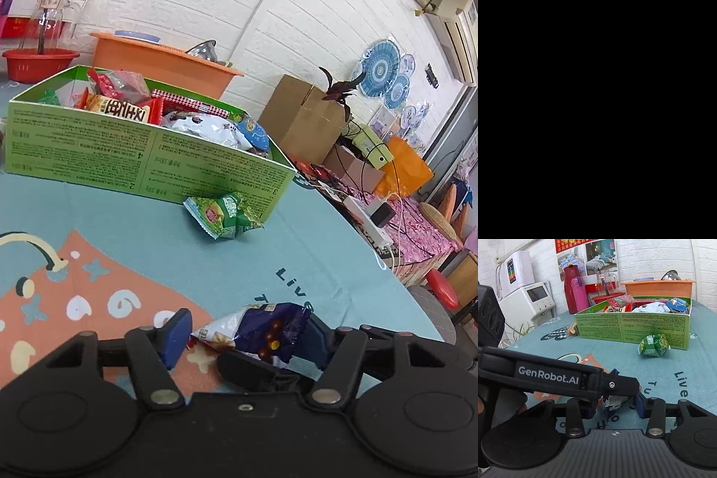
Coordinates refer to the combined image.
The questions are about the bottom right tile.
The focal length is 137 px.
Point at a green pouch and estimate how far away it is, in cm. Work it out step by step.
Location: (654, 346)
Opposite edges: (640, 342), (670, 347)
Span in pixels = √((670 - 640)² + (347 - 342)²) = 30 px
True span ≈ 4.9 cm
Distance = focal length × true span / span in pixels = 137 × 4.9 / 30 = 22.4 cm
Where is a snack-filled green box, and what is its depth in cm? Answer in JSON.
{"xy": [633, 326], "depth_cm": 26.4}
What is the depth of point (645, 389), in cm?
17.5
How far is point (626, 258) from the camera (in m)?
0.616
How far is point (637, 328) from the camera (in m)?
0.261
